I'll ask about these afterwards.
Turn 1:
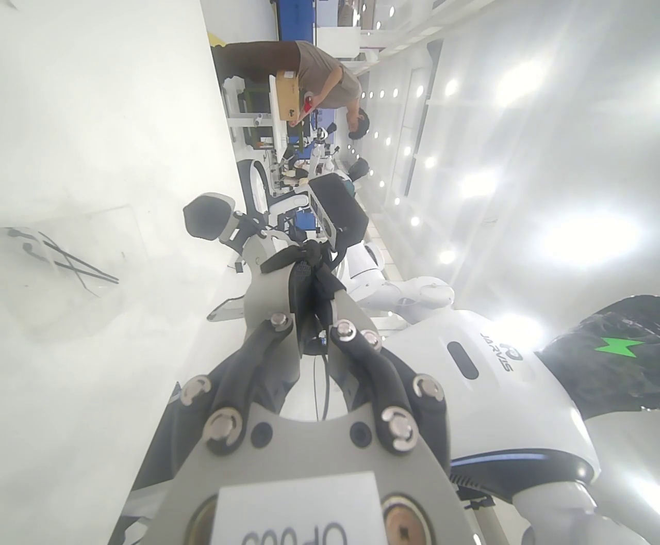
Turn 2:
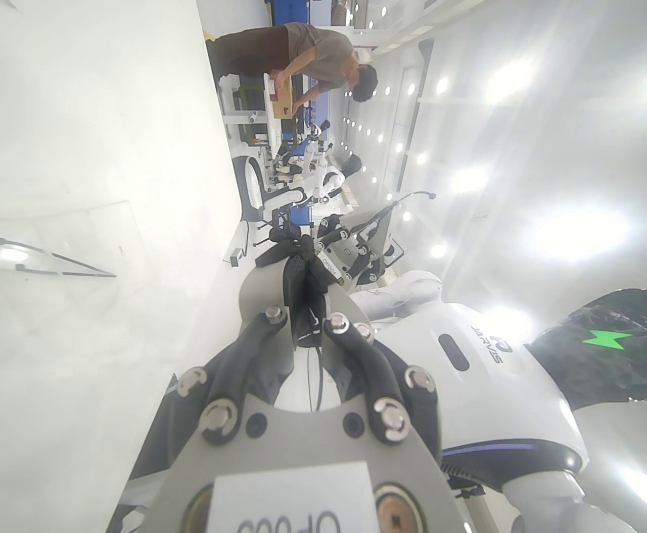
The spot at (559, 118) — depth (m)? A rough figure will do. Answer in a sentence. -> The z-distance from the camera to the spot at (559, 118) is 3.1 metres.
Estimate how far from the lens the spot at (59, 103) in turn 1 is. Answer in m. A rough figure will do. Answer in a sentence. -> The distance from the camera to the spot at (59, 103) in turn 1 comes out to 0.2 metres.
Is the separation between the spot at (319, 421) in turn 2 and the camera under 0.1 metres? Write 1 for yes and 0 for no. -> 1
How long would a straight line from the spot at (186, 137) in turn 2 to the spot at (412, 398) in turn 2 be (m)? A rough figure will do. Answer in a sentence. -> The segment joining the spot at (186, 137) in turn 2 and the spot at (412, 398) in turn 2 has a length of 0.5 metres.
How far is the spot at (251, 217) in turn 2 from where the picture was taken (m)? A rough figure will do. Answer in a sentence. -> The range from the camera to the spot at (251, 217) in turn 2 is 2.6 metres.
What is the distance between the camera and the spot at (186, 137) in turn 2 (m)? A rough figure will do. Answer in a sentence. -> The distance from the camera to the spot at (186, 137) in turn 2 is 0.4 metres.
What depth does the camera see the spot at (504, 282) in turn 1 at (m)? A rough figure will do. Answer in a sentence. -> The range from the camera to the spot at (504, 282) in turn 1 is 4.0 metres.
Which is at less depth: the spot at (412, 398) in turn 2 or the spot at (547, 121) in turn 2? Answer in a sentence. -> Of the spot at (412, 398) in turn 2 and the spot at (547, 121) in turn 2, the shallower in depth is the spot at (412, 398) in turn 2.
